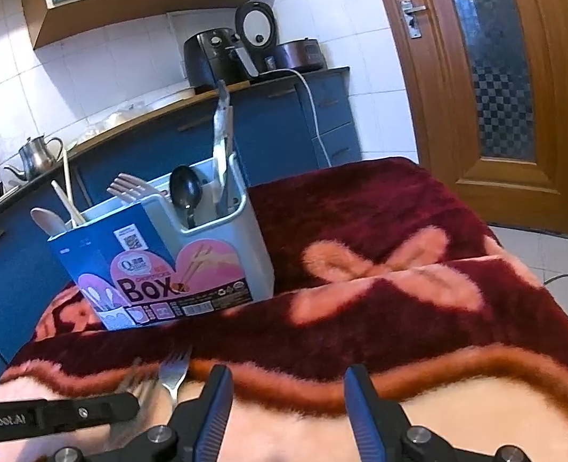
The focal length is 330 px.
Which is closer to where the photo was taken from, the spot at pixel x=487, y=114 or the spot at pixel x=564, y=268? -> spot at pixel x=564, y=268
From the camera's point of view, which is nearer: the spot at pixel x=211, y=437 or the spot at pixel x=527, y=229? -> spot at pixel x=211, y=437
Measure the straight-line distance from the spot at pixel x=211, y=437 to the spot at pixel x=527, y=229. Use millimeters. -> 1570
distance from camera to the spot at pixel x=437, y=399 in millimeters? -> 138
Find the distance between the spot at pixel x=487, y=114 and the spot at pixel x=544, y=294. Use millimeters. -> 1269
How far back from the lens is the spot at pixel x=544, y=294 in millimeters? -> 173
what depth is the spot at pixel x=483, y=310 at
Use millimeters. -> 181
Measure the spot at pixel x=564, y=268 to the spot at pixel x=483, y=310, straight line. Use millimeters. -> 1219
